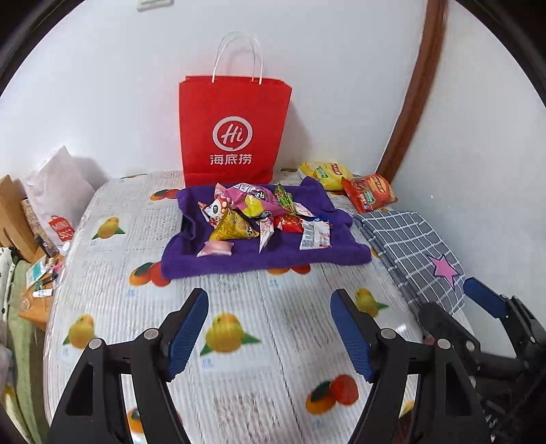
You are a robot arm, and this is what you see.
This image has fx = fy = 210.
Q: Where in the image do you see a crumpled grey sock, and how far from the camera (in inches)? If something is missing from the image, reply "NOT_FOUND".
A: NOT_FOUND
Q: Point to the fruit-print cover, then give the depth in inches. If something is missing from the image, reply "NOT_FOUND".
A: [239, 341], 11 in
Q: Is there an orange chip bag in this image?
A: Yes
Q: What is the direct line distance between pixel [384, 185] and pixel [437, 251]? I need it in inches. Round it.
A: 10 in
